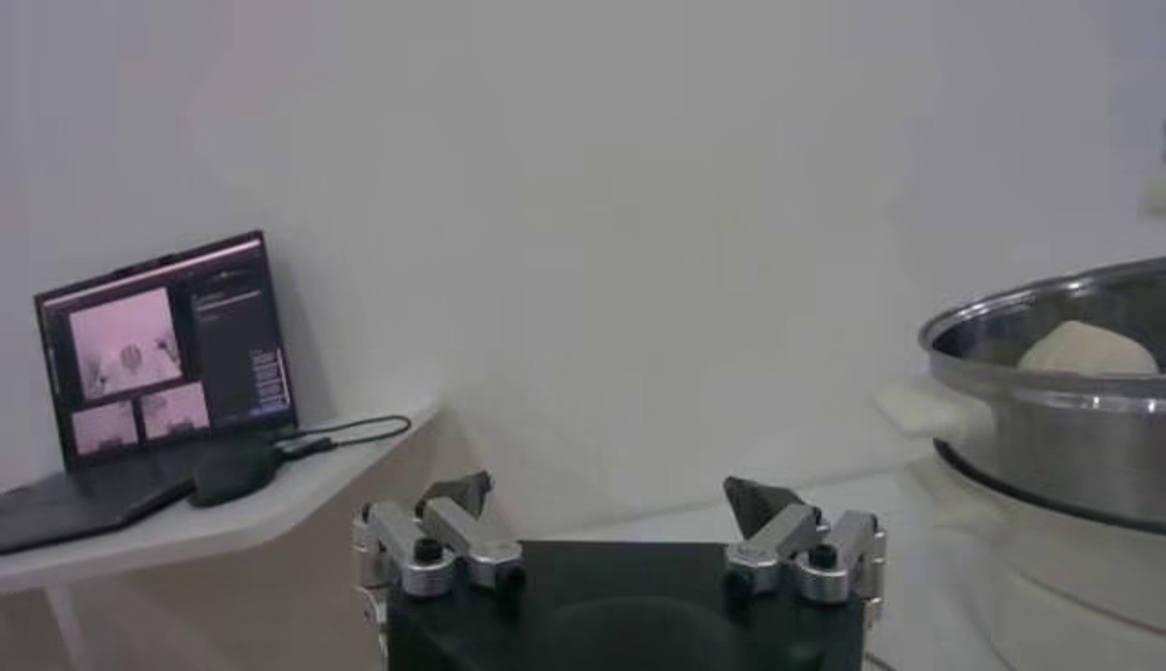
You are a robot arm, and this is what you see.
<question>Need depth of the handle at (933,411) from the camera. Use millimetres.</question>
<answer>349 mm</answer>
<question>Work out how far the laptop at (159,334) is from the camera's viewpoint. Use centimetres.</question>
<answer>77.4 cm</answer>
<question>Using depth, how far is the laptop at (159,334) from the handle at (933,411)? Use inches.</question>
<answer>34.3 in</answer>
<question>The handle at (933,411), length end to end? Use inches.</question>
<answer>2.8 in</answer>
